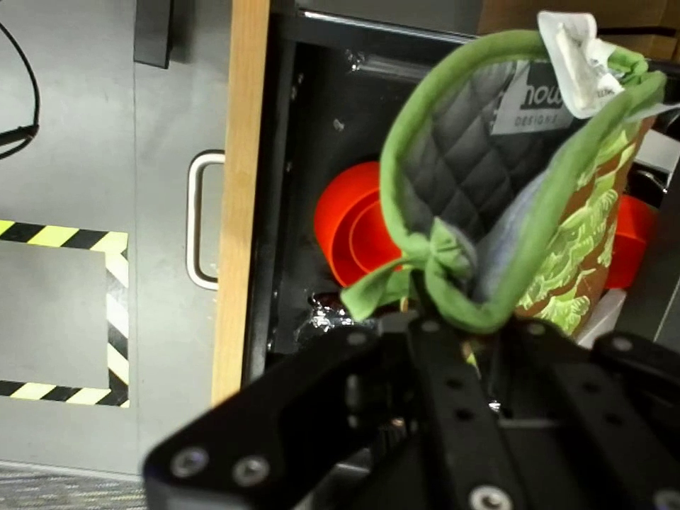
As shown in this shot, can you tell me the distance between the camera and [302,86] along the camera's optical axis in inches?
14.36

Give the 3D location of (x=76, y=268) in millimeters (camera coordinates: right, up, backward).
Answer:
(-608, -32, -1232)

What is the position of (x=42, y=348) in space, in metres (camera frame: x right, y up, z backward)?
(-0.731, -0.230, -1.316)

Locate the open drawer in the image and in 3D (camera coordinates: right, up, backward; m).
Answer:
(239,213), at (-0.063, 0.026, -0.329)

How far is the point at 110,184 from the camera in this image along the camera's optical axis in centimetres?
115.0

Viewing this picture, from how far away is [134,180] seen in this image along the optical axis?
1.145m

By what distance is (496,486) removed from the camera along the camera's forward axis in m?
0.070

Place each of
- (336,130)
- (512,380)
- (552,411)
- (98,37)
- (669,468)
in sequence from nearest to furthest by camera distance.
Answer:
(669,468)
(552,411)
(512,380)
(336,130)
(98,37)

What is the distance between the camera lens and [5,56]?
1057 millimetres

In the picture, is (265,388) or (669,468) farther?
(265,388)

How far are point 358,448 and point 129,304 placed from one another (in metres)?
1.251

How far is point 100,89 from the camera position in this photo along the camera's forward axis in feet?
3.521

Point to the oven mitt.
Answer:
(512, 178)

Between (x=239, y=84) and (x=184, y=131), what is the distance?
2.841 ft

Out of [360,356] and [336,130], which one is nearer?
[360,356]

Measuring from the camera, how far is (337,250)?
0.355 m

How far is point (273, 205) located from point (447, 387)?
265 millimetres

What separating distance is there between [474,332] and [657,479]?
0.214ft

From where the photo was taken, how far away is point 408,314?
0.136 meters
